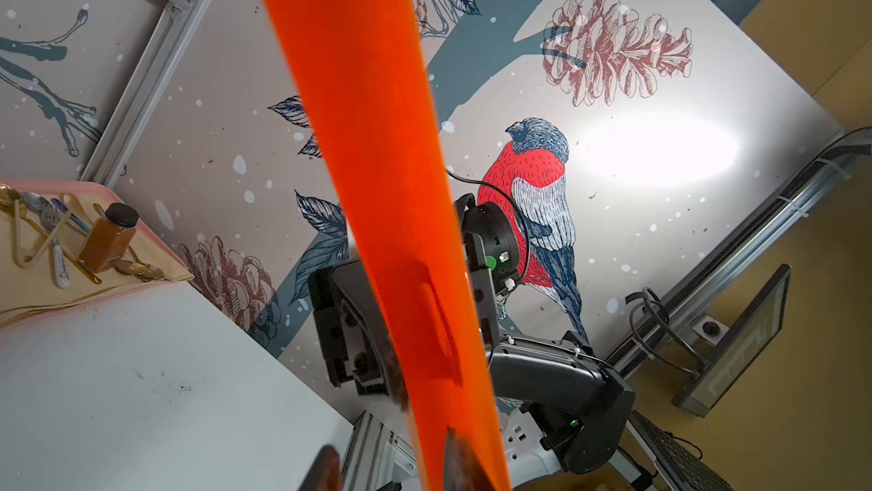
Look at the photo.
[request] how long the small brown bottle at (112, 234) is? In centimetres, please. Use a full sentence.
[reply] The maximum extent of the small brown bottle at (112, 234) is roughly 12 cm.
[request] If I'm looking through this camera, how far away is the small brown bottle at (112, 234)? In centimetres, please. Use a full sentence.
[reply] The z-distance from the camera to the small brown bottle at (112, 234) is 58 cm.
